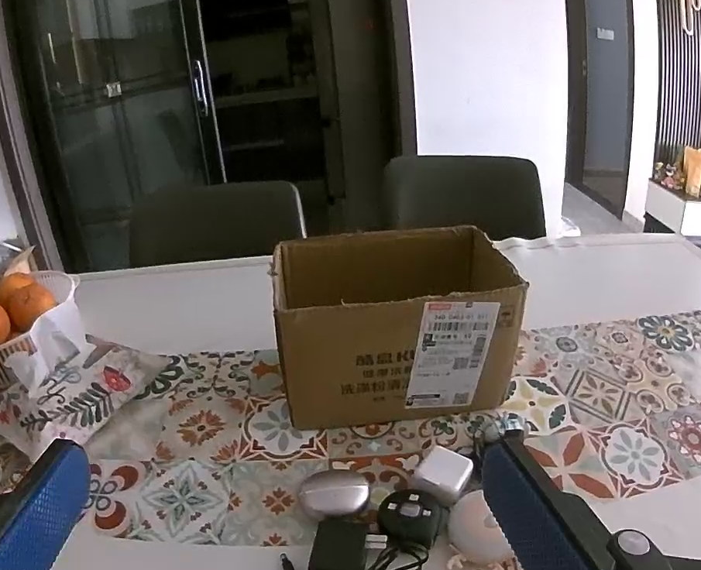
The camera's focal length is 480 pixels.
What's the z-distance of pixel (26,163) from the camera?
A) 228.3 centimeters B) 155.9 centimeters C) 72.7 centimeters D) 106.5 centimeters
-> B
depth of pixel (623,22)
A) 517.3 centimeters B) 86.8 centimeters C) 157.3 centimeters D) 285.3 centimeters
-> D
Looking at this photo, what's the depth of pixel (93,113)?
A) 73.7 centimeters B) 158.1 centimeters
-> B
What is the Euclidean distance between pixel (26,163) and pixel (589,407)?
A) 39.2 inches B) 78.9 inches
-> B
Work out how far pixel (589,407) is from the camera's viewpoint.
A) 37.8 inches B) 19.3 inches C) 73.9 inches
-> B
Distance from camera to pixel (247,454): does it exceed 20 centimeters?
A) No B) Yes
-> B
